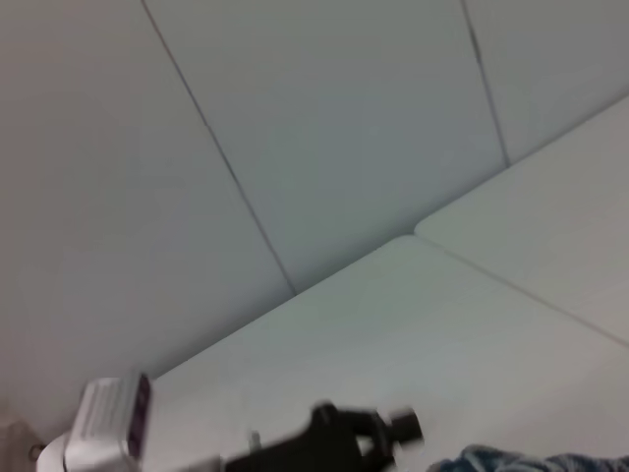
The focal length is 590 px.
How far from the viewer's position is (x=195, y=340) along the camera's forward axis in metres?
0.82

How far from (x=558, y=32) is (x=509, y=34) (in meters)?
0.09

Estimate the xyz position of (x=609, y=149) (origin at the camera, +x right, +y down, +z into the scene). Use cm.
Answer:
(40.1, -12.2, 83.5)

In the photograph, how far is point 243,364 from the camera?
0.75 meters

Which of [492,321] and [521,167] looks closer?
[492,321]

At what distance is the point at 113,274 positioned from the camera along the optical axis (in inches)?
29.39

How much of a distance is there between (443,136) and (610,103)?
308 millimetres

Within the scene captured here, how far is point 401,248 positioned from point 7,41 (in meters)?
0.53

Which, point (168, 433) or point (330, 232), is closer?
point (168, 433)

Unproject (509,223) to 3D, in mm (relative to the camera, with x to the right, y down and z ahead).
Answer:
(246, -18, 781)

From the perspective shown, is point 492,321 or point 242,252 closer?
point 492,321

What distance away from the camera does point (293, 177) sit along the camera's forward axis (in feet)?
2.60

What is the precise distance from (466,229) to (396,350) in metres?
0.24

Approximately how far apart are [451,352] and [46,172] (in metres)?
0.49

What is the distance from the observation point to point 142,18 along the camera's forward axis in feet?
2.16

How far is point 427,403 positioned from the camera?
0.57 metres

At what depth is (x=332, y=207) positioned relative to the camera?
0.83 metres

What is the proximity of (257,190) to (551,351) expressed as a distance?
0.41m

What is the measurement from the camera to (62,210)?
696 millimetres

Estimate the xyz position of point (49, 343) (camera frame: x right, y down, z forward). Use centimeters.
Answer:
(-33.7, 13.2, 74.7)

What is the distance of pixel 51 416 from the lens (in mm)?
781
